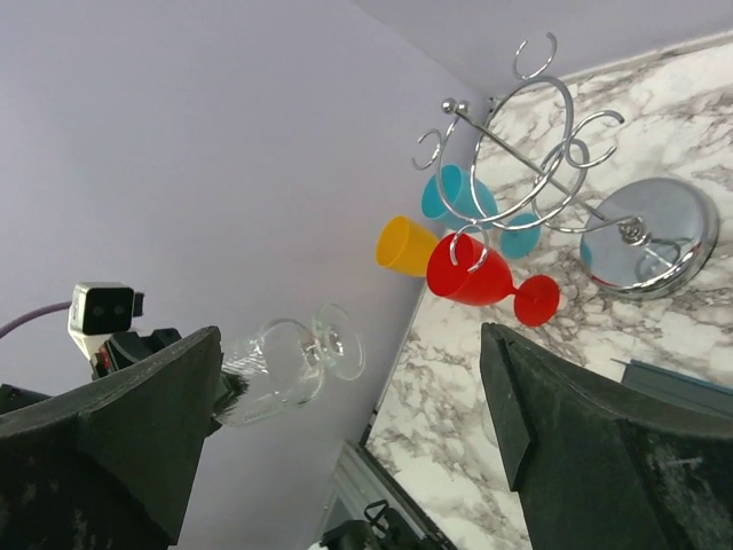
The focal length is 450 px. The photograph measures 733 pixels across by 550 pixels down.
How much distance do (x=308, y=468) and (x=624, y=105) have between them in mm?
809

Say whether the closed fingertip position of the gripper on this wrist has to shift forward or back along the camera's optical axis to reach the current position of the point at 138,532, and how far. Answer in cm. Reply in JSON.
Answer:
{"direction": "back", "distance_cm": 5.3}

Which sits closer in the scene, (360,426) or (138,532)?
(138,532)

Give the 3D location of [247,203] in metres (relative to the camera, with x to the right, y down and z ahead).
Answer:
(-0.199, -0.122, 0.730)

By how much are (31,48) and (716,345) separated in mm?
867

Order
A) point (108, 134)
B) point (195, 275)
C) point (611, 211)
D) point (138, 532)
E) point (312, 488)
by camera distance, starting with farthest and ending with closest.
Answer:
point (312, 488)
point (195, 275)
point (108, 134)
point (611, 211)
point (138, 532)

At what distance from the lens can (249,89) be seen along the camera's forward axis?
0.703 meters

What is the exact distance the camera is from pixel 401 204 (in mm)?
858

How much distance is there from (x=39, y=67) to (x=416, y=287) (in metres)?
0.683

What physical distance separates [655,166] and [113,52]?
2.395 feet

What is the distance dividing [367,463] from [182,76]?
0.714 meters

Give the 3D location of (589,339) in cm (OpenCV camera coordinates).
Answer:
(26.7, 7.5, 54.3)

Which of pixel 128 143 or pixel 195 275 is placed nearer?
pixel 128 143

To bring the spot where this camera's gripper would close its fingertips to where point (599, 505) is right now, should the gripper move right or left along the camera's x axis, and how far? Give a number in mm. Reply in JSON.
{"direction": "right", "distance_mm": 45}

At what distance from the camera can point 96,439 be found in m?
0.082

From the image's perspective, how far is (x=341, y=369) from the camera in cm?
30.2

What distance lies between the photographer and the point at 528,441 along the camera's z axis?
109mm

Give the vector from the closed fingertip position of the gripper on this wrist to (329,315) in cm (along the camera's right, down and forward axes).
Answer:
(-2.2, 0.6, 16.0)

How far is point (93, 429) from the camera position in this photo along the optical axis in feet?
0.265

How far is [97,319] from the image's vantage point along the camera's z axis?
37.6cm

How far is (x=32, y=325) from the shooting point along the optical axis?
0.624 m

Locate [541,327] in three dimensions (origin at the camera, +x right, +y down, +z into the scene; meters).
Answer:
(0.232, 0.066, 0.607)

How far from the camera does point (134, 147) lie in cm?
64.5

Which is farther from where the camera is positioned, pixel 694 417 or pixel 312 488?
pixel 312 488

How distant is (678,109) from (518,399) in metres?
0.594

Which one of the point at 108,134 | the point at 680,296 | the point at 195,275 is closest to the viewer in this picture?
the point at 680,296

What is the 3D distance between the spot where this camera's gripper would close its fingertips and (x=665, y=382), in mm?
398
